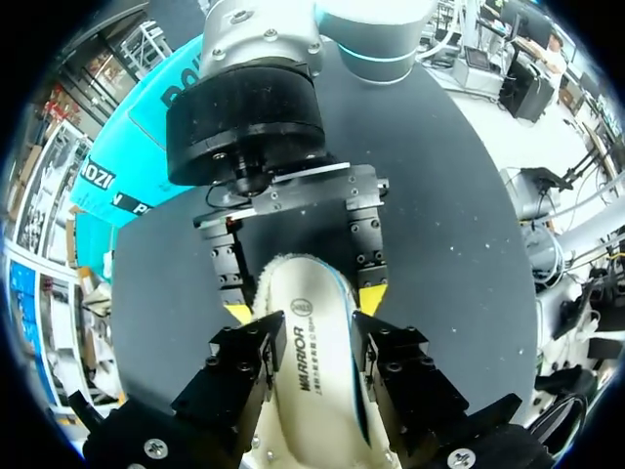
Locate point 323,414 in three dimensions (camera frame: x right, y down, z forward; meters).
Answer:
(0.004, 0.115, 0.100)

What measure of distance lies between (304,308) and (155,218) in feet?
0.917

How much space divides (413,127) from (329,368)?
0.265 meters

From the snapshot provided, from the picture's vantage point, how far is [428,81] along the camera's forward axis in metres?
0.237

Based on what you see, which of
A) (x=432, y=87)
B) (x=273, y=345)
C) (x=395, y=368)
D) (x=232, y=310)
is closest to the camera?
(x=395, y=368)

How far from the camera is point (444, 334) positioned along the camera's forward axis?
142 millimetres

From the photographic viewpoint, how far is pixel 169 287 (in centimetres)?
20.6

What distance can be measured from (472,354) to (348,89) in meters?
0.368

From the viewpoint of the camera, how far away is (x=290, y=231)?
196 mm

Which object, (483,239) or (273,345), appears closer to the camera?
(273,345)

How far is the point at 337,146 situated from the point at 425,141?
4.20 inches

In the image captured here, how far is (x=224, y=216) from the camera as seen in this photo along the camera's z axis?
13.0 cm

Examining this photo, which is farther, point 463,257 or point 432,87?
point 432,87

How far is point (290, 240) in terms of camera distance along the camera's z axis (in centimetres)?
19.3

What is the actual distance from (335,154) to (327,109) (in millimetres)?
87

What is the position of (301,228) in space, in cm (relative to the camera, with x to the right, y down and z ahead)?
(-1.6, -1.2, 19.5)

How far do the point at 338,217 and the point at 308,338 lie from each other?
4.38 inches

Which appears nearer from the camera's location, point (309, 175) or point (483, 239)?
point (309, 175)

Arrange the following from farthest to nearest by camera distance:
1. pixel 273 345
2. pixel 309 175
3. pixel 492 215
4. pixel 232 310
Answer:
1. pixel 492 215
2. pixel 232 310
3. pixel 309 175
4. pixel 273 345

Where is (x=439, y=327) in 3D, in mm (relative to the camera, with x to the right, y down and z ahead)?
(106, 76, 145)

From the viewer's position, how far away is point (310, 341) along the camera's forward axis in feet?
0.409

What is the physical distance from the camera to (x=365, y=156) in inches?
8.08

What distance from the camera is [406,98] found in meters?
0.227
